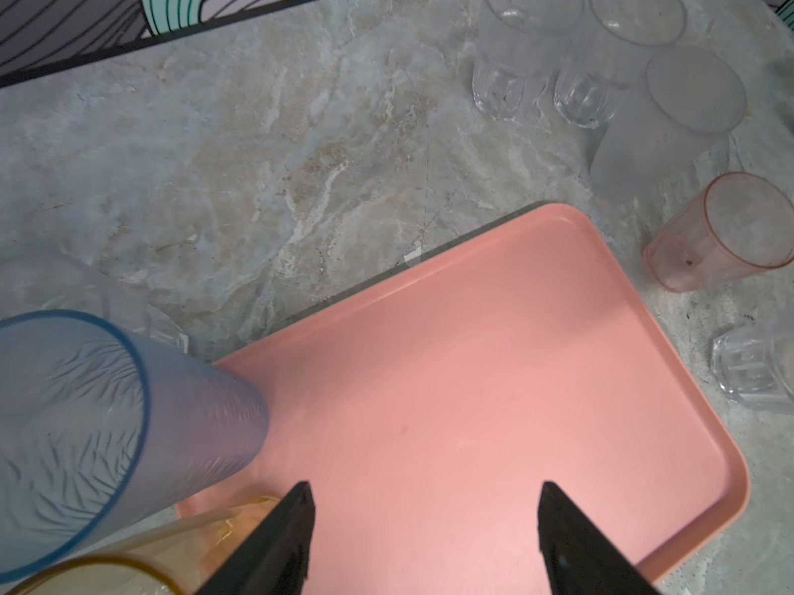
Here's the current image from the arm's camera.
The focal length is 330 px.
Operator: remaining TCP advance to the blue-grey tumbler seen at (x=59, y=438)? [millimetres] No need to be exact. Format: JSON
Robot: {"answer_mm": 49}
Operator: Relative to the gripper, is the blue-grey tumbler seen at (x=59, y=438) on the left? Format: JSON
Robot: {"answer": true}
